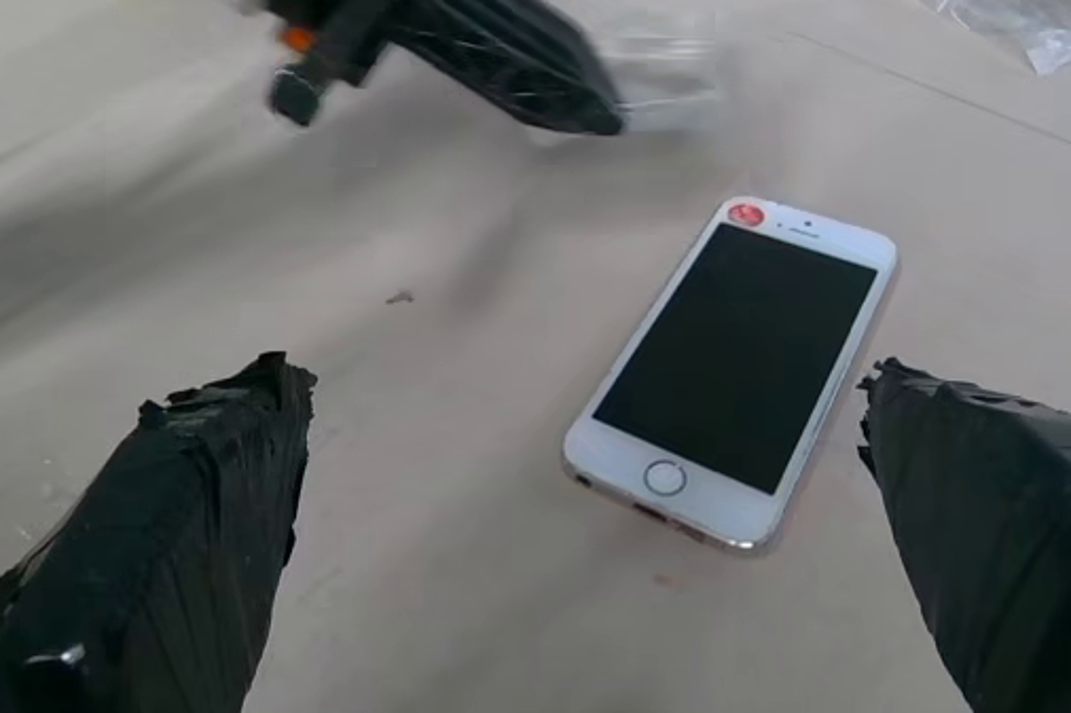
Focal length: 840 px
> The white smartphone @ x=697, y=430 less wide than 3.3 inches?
yes
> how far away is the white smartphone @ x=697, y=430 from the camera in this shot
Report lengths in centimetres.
21.0
